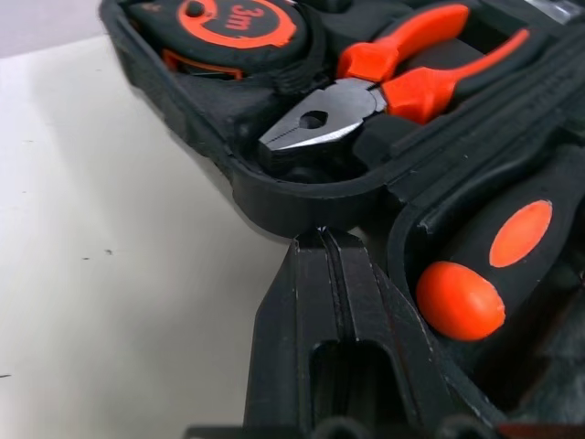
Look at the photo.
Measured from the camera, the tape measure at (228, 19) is 125 mm away.
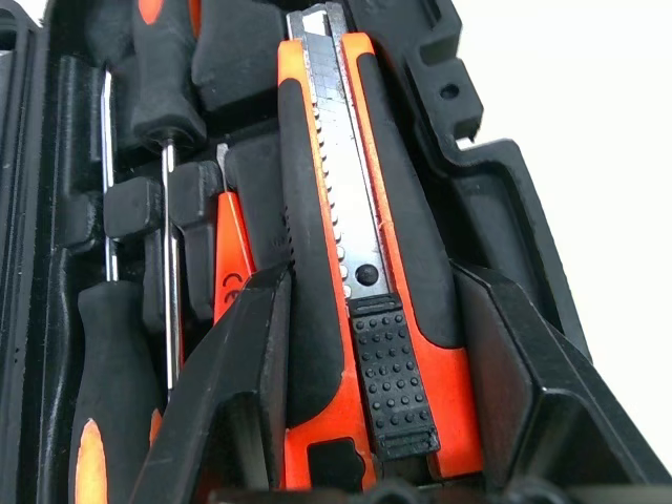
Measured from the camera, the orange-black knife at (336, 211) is 105 mm away.
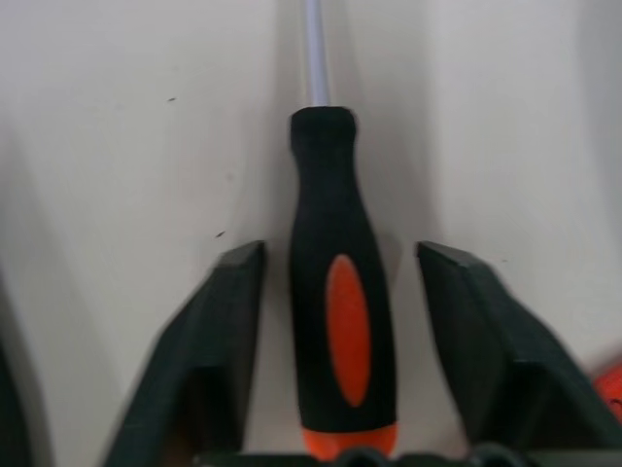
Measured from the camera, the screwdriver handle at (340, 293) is 86 mm away.
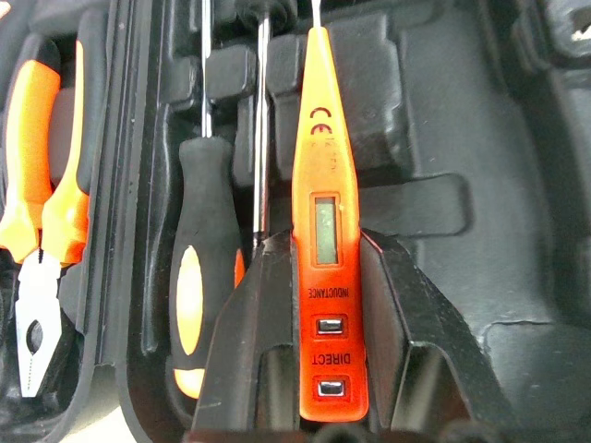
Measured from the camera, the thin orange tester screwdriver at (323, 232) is 90 mm away.
